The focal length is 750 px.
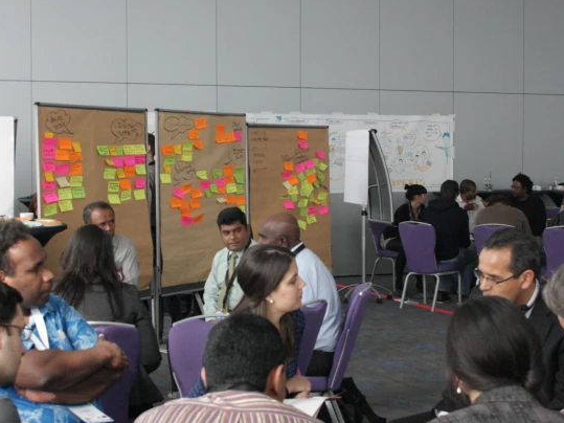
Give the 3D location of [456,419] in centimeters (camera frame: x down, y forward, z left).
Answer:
(45, 166, -38)

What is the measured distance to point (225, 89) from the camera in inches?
363

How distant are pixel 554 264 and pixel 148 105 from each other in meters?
4.82

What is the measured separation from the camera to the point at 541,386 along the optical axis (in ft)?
5.94

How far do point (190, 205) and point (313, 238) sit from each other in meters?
1.75

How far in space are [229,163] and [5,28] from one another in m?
3.45

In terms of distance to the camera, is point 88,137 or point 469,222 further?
point 469,222

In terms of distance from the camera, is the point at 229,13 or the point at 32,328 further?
the point at 229,13

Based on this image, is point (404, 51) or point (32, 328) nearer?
point (32, 328)

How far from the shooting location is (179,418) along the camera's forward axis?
1514 millimetres

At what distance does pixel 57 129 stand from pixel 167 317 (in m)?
2.63

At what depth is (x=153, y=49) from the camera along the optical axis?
8.82 meters

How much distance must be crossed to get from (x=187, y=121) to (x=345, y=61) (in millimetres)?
4121

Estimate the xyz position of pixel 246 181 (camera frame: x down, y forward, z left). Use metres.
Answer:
(-0.27, 6.72, 0.32)

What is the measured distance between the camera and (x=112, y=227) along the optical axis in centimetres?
499

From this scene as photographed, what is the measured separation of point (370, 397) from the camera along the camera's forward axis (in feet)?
16.1

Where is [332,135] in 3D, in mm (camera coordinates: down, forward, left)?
(-980, 9656, -647)

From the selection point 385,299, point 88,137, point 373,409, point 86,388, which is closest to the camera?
point 86,388

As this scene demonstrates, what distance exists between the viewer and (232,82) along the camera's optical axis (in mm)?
9240

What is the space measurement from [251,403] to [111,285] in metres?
2.01

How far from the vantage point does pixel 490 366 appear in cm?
175

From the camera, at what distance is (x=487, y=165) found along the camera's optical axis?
34.6ft

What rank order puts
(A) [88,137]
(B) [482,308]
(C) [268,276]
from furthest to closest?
1. (A) [88,137]
2. (C) [268,276]
3. (B) [482,308]
